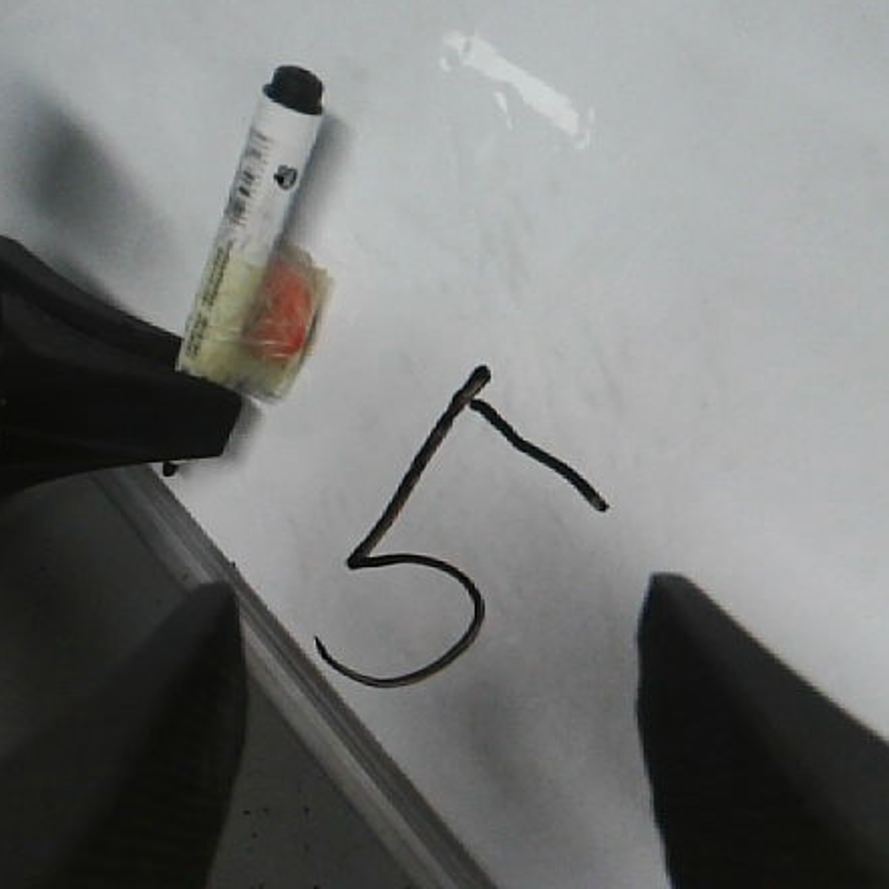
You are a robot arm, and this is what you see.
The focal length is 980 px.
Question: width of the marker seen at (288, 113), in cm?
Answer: 1.6cm.

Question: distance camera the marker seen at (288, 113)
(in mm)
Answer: 254mm.

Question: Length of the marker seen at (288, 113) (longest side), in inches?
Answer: 3.5in.

